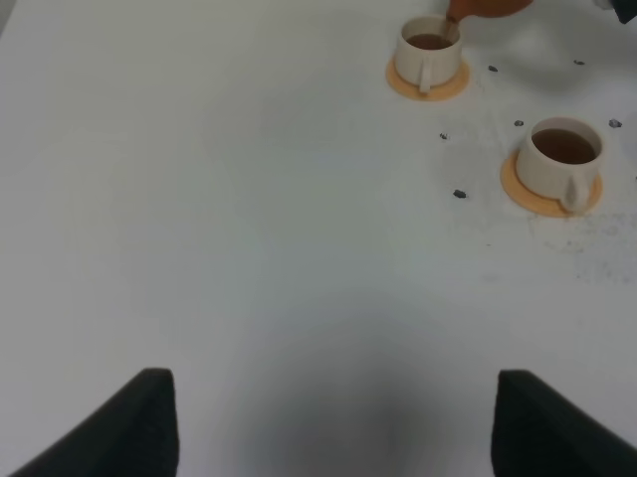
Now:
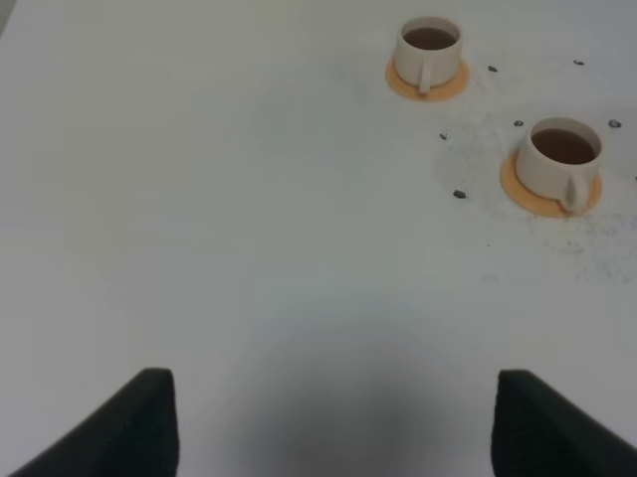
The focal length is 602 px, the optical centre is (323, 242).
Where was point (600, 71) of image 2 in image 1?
[601, 71]
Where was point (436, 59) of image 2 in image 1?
[436, 58]
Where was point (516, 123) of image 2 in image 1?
[516, 123]
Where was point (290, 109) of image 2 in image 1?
[290, 109]
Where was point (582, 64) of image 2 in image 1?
[583, 64]
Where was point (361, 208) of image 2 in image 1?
[361, 207]
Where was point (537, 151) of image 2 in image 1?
[538, 151]
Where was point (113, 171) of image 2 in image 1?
[113, 170]
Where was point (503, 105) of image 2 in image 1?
[503, 105]
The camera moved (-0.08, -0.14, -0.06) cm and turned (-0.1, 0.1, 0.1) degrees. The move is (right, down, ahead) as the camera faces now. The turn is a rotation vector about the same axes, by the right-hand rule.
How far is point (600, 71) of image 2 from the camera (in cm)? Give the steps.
Same point in image 1: (601, 71)
Lens distortion: small
Without the rotation = (601, 71) rotated by (0.1, -0.1, -0.1) degrees = (600, 70)
Parallax in y = 70 - 71 = -1 px, too small to triangulate
Estimated depth ≈ 52.7 cm
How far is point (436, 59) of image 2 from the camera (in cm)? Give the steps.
Same point in image 1: (436, 58)
Lens distortion: small
Without the rotation = (436, 58) rotated by (0.1, -0.1, -0.1) degrees = (435, 57)
Parallax in y = 57 - 59 = -2 px, too small to triangulate
Estimated depth ≈ 48.7 cm
